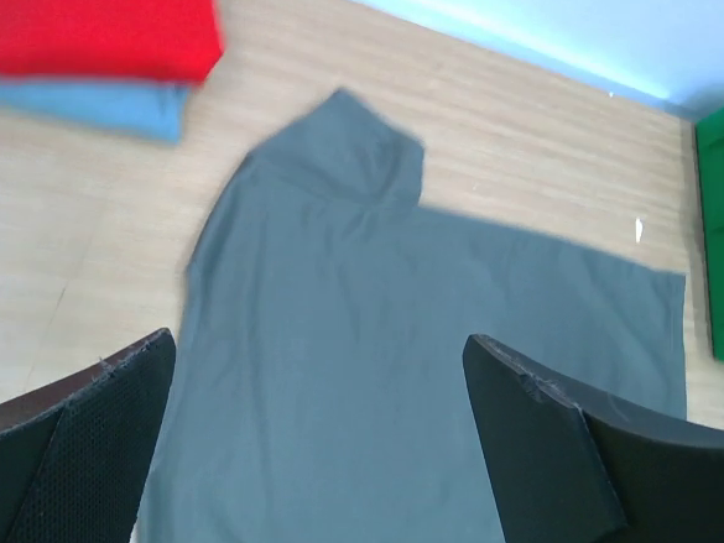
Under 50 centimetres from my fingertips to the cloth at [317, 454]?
yes
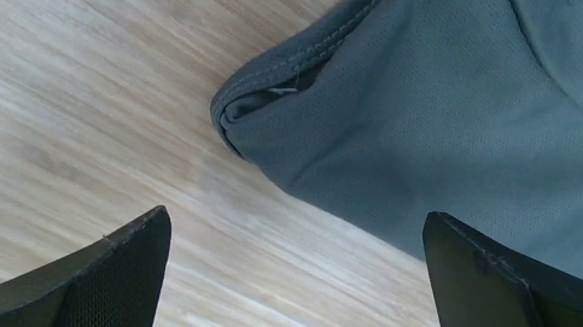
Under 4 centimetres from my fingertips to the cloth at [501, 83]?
no
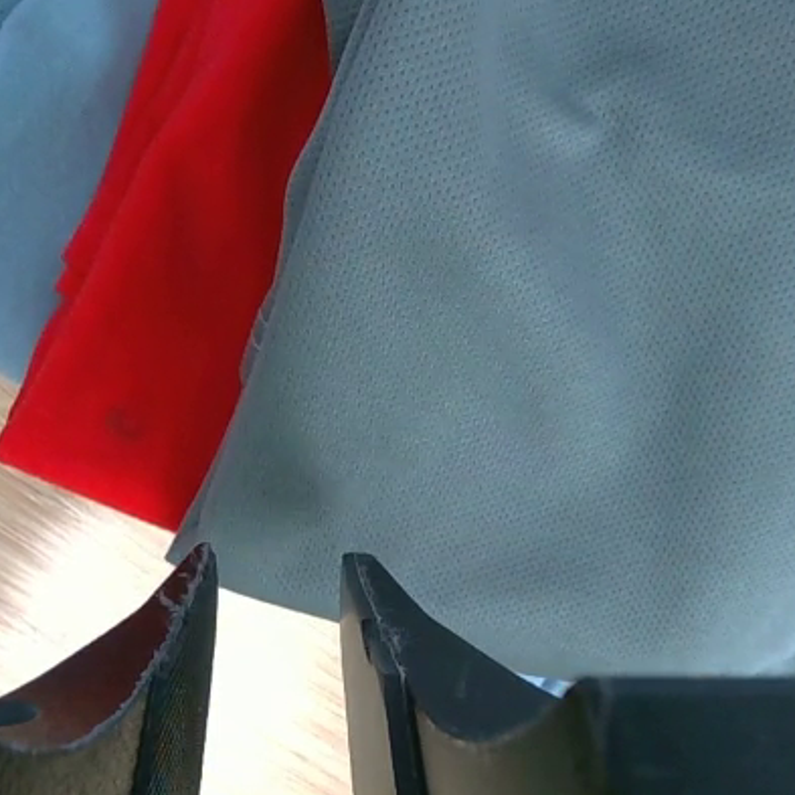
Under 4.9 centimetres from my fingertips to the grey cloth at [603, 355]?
no
